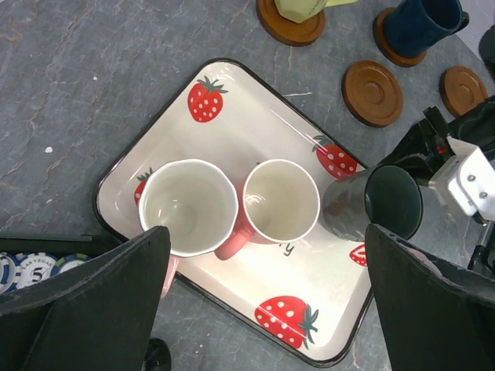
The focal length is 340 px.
The Euclidean distance from the gripper fingertips to the pink cup located at x=279, y=195 is 24 cm.
The gap from the gripper tips to the strawberry-print tray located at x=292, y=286 is around 29 cm.
